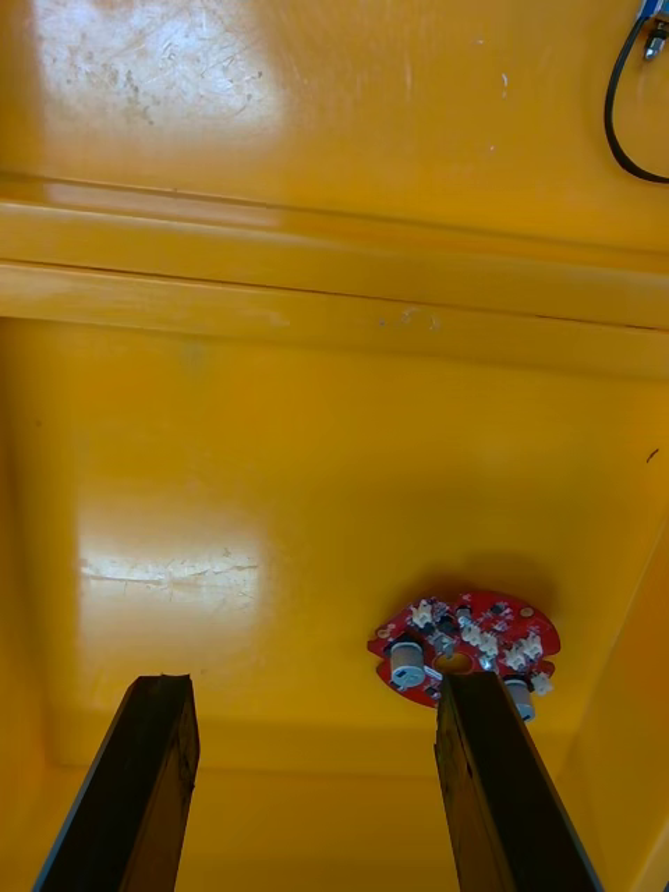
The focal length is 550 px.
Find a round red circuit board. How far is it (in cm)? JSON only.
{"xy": [508, 636], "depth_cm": 26.5}
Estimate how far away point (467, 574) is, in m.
0.267
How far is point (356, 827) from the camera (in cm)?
30.2
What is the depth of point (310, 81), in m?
0.186
